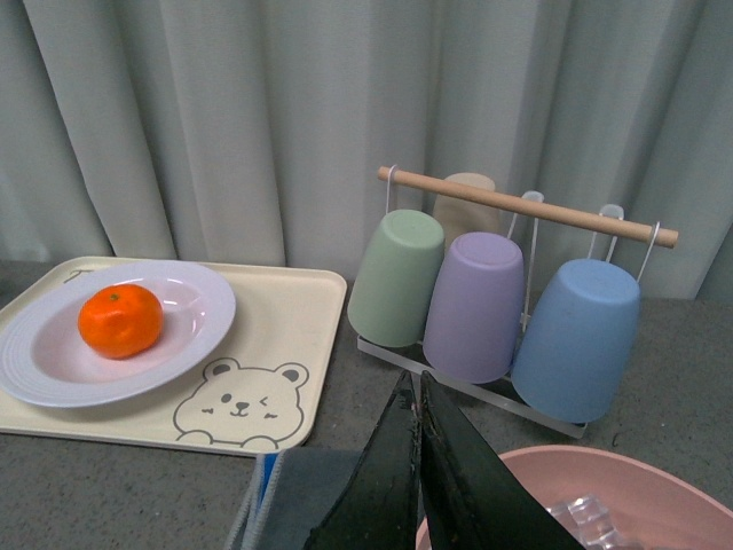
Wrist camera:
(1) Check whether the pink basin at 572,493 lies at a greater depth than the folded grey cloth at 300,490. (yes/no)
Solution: No
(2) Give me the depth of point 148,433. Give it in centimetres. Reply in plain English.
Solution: Seen from the camera, point 148,433 lies at a depth of 39.0 centimetres.
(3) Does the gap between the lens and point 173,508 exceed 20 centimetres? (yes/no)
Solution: Yes
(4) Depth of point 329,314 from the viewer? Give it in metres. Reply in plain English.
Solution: Seen from the camera, point 329,314 lies at a depth of 0.536 metres.
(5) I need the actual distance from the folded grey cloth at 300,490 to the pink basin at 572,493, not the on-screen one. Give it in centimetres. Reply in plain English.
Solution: In the real scene, the folded grey cloth at 300,490 and the pink basin at 572,493 are separated by 18.1 centimetres, point to point.
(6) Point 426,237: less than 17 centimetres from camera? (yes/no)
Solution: No
